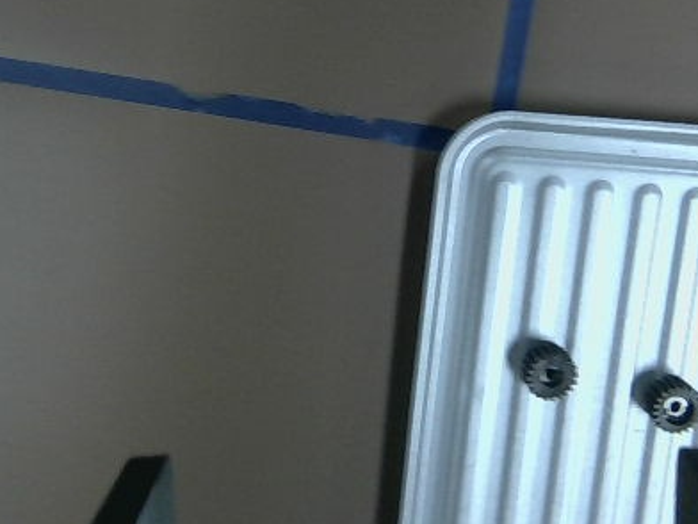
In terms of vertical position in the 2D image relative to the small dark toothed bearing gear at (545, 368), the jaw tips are further down.
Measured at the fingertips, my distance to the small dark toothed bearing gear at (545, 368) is 19.3 centimetres.
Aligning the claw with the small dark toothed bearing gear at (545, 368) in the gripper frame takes 6.5 centimetres to the right and 3.9 centimetres down.
